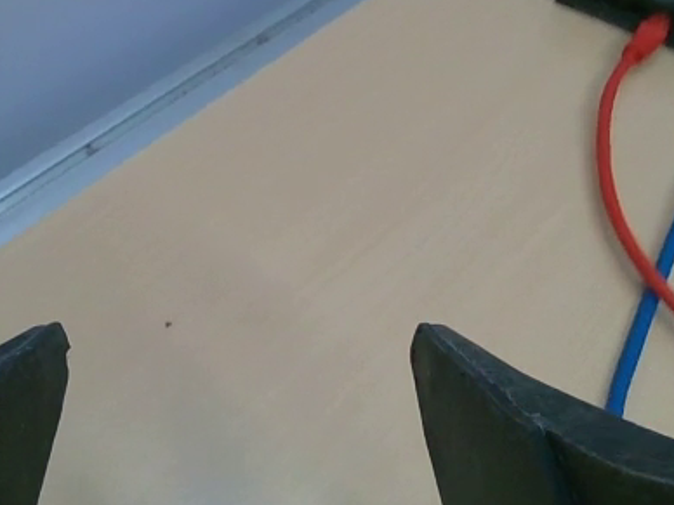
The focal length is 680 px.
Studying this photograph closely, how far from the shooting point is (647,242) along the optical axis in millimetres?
293

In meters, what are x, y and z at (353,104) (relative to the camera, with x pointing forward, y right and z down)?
(0.326, 0.007, -0.070)

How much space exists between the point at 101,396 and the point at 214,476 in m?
0.05

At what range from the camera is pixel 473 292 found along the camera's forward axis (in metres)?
0.27

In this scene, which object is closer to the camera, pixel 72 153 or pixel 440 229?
pixel 440 229

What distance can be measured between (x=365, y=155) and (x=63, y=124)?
15.8cm

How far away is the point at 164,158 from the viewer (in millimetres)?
295

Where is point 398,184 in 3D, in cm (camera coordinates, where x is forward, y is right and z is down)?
(29.8, 2.6, -2.9)

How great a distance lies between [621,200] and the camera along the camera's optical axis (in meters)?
0.30

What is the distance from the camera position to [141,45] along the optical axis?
1.166 feet

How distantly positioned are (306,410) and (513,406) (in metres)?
0.14

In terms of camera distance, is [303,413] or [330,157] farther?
[330,157]

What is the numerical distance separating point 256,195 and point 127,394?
4.00 inches

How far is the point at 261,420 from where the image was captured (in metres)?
0.23

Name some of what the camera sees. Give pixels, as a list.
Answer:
- red cable [608,158]

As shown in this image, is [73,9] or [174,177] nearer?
[174,177]

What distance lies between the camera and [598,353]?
258 mm

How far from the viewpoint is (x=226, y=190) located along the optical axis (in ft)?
0.94
